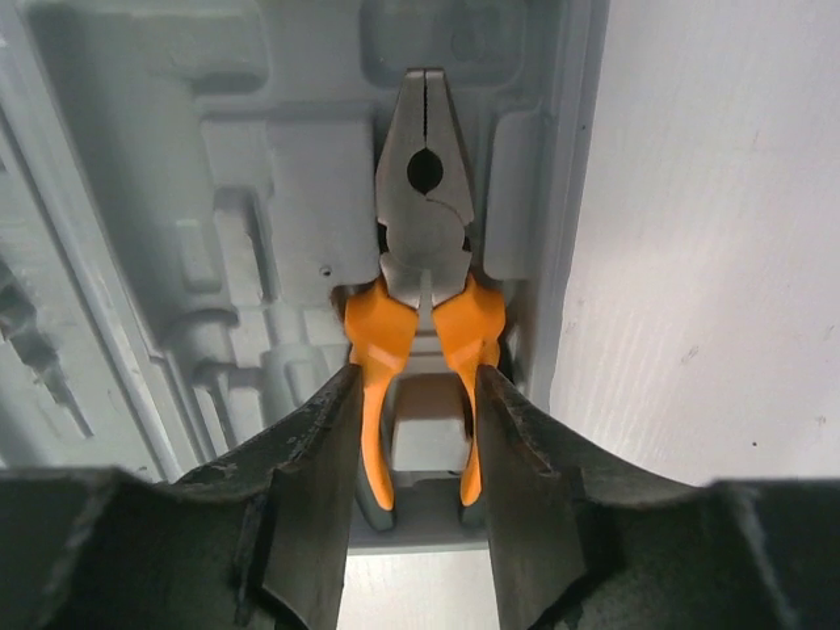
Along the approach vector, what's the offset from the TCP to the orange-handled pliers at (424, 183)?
approx. 0.8 inches
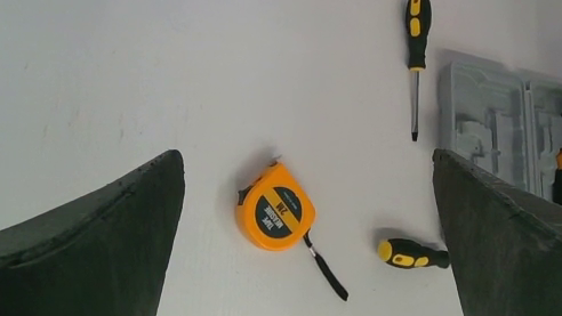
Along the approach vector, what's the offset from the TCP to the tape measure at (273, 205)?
approx. 3.3 inches
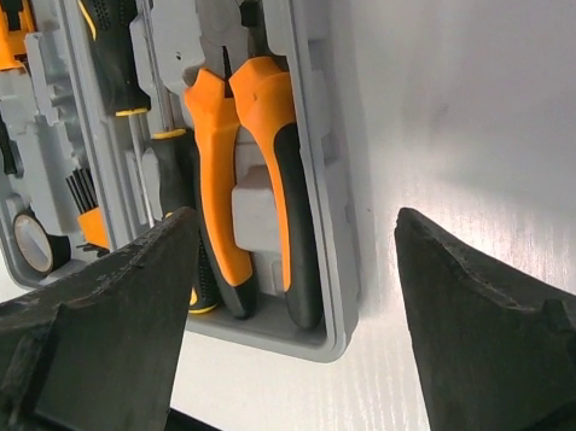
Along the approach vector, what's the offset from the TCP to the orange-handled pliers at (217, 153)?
approx. 1.6 inches
